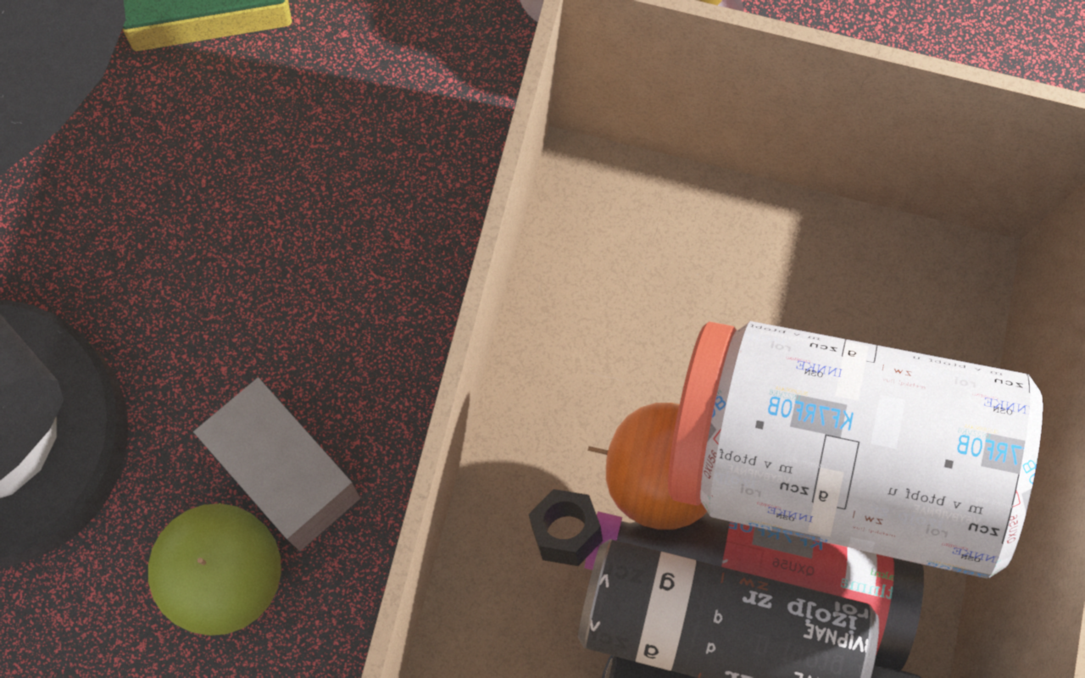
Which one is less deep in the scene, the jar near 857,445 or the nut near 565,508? In the comparison between the jar near 857,445 and the nut near 565,508, the closer to the camera is the jar.
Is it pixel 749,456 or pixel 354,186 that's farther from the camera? For pixel 749,456 versus pixel 354,186, the deeper object is pixel 354,186.
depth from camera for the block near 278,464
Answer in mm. The range from the camera to the block near 278,464 is 727 mm.
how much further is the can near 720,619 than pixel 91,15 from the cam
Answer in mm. The depth gap between pixel 91,15 and the farther can near 720,619 is 221 mm.
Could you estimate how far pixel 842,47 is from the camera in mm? From the lens, pixel 842,47 is about 674 mm away.
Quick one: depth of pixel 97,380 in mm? The z-distance from the camera to pixel 97,380 is 754 mm.
